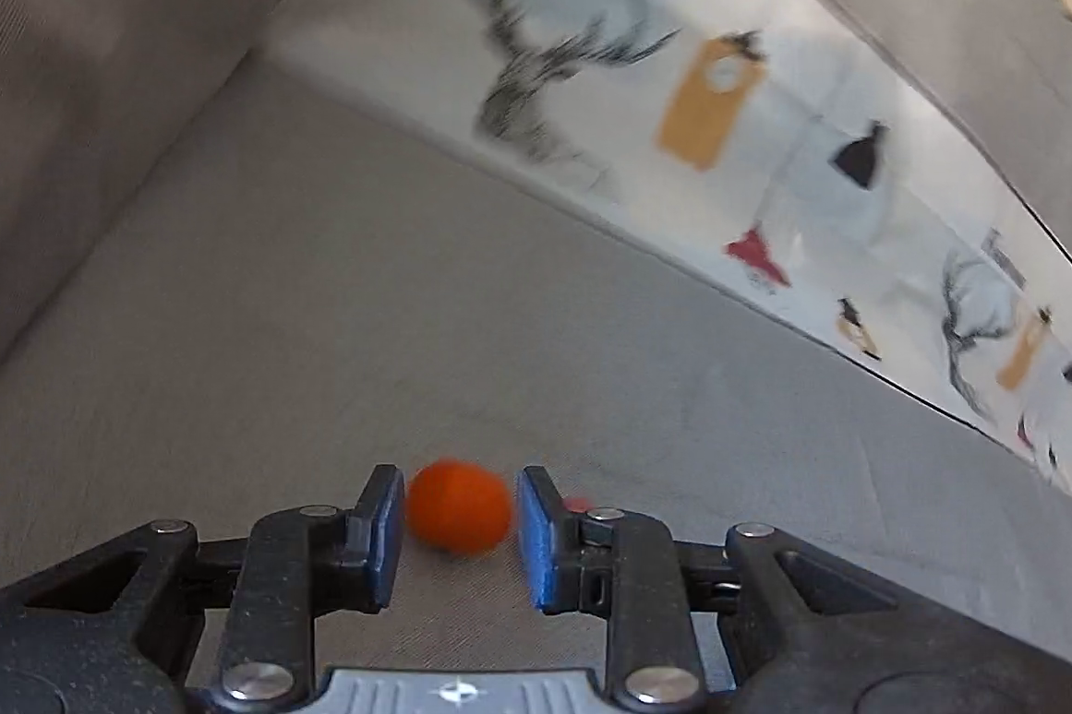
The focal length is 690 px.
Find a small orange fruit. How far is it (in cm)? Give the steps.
Position in the image: (460, 508)
Endpoints: (454, 555), (466, 461)
Apparent size = sqrt((466 - 454)**2 + (555 - 461)**2) = 95 px
Real size ~ 3.4 cm
Distance = focal length * real size / apparent size = 690 * 3.4 / 95 = 24.7 cm
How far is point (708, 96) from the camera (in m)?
0.53
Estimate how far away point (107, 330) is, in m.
0.21
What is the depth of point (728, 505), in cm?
35.2
